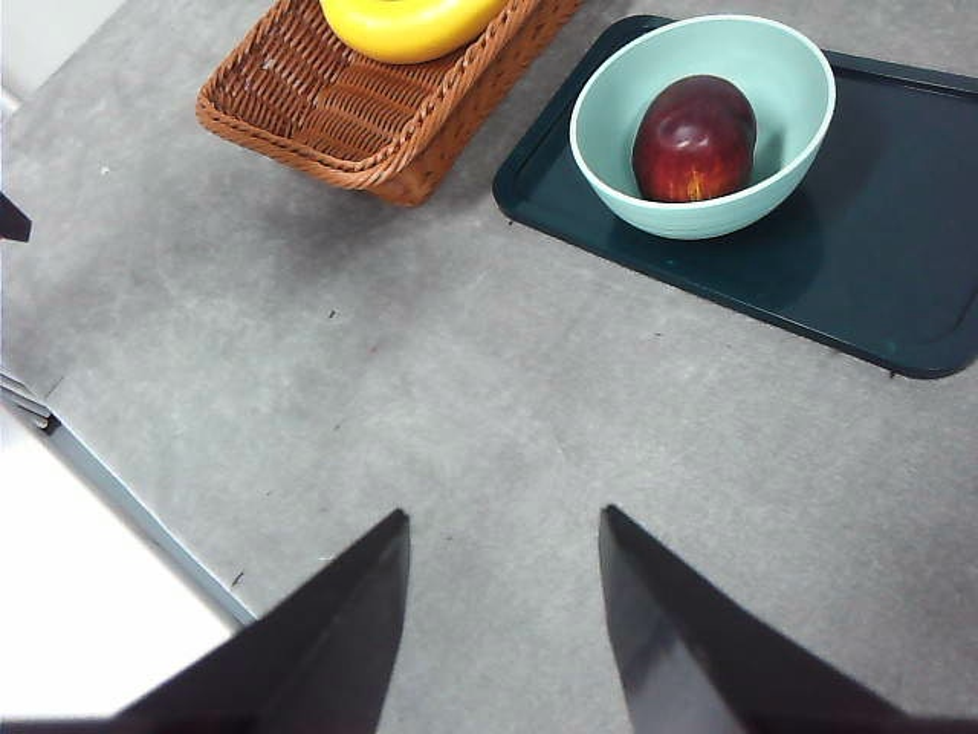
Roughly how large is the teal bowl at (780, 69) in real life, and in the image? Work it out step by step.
Physical span ≈ 12.1 cm
Opposite edges: (613, 211), (793, 31)
Apparent span = √((793 - 613)² + (211 - 31)²) = 255 px
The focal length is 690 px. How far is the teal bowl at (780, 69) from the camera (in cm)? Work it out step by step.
Depth = focal length × physical span / apparent span = 690 × 12.1 / 255 = 32.7 cm
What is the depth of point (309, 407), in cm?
39.5
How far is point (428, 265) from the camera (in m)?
0.415
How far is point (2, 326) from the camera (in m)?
0.523
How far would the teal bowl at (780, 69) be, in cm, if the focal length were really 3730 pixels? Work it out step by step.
Depth = focal length × physical span / apparent span = 3730 × 12.1 / 255 = 177.0 cm
